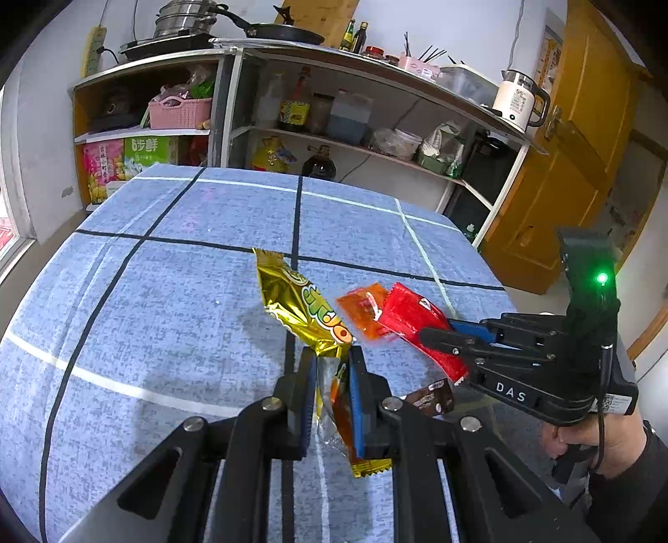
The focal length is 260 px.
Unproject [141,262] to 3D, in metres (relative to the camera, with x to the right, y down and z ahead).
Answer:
(-0.173, -0.022, 0.188)

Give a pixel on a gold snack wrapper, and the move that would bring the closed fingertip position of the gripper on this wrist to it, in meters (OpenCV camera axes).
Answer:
[301, 305], offset (-0.014, -0.026, -0.007)

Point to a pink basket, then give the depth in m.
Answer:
[180,113], 0.546 m

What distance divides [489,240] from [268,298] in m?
1.189

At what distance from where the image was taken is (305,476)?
114mm

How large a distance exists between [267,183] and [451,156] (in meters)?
0.954

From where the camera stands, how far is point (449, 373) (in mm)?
173

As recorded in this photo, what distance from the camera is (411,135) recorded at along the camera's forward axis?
0.944 m

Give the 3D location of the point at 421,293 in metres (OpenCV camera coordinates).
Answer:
(0.096, 0.007, 0.261)

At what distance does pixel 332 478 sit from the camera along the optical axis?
0.116 meters

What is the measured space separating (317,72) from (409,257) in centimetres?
96.1

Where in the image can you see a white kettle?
[518,100]

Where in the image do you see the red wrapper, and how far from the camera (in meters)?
(413, 326), 0.186 meters

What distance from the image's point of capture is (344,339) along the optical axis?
0.386 ft

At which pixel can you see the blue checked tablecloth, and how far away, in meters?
(188,272), 0.198 meters

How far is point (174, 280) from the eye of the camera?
0.187m

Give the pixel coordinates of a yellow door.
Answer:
(585, 167)

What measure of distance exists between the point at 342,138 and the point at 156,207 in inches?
34.22

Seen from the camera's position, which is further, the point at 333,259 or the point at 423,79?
the point at 423,79

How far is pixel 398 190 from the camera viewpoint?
48.64 inches

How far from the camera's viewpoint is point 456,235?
40.1 centimetres

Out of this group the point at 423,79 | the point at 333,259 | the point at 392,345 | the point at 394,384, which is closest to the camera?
the point at 394,384

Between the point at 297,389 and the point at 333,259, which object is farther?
the point at 333,259
